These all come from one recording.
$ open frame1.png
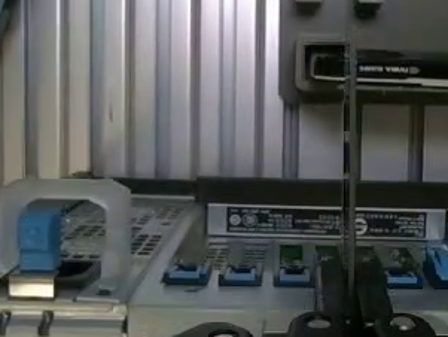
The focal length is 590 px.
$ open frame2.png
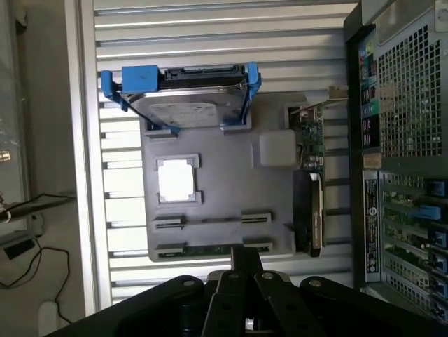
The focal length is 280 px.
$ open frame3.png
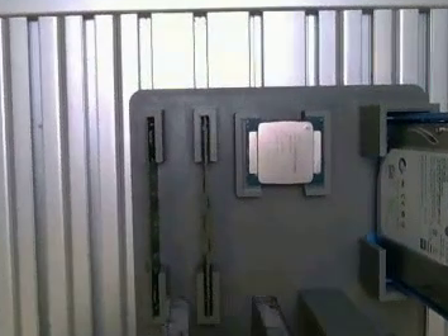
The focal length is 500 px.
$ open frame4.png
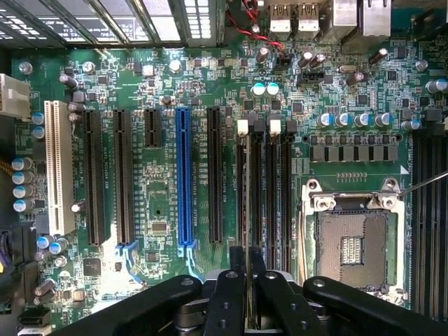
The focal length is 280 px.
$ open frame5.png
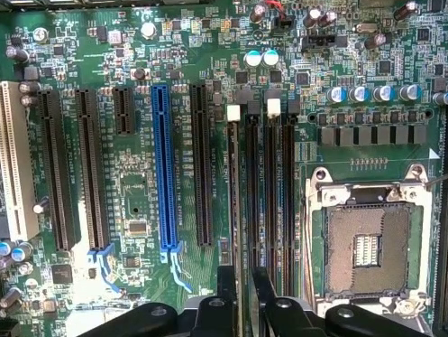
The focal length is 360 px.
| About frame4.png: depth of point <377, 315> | 8cm. |
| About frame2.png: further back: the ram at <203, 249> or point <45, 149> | Point <45, 149>. |
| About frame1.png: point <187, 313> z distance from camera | 21cm. |
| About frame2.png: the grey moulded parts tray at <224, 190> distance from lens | 36cm. |
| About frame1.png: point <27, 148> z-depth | 38cm. |
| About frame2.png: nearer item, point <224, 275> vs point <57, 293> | Point <224, 275>. |
